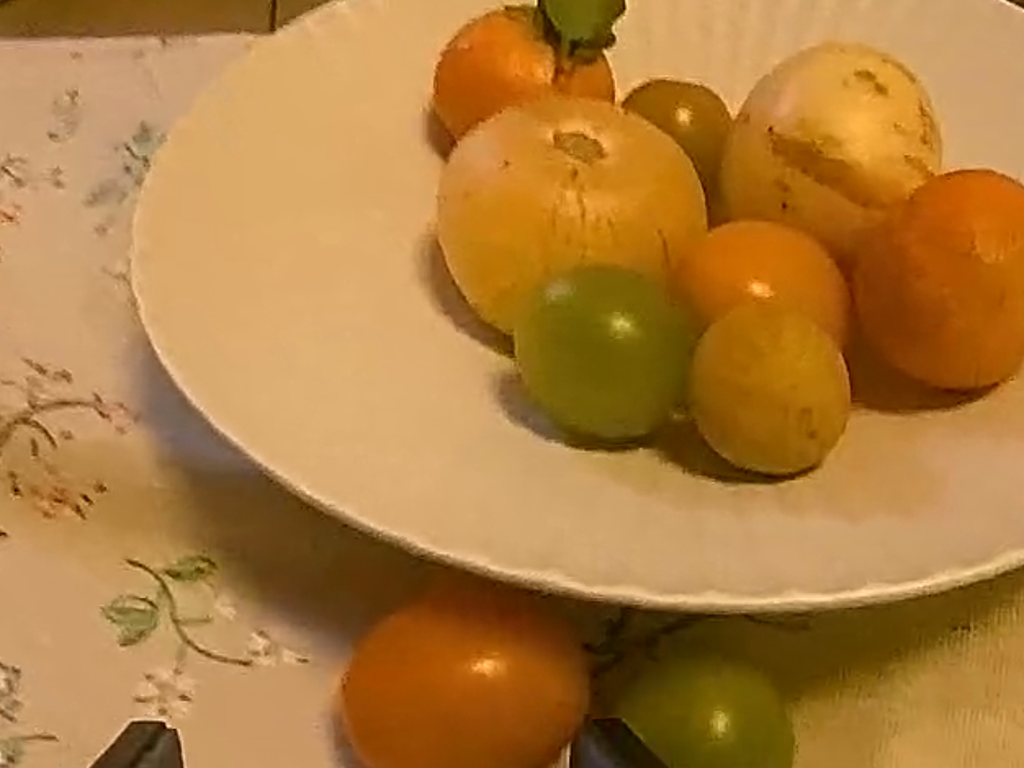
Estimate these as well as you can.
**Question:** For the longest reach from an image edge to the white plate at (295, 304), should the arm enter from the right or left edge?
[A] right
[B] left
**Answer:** A

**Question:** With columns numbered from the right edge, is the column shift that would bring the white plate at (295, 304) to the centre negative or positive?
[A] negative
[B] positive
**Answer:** A

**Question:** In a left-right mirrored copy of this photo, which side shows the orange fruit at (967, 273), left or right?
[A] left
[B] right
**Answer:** A

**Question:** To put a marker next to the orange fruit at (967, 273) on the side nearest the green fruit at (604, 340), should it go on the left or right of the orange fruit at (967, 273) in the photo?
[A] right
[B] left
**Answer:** B

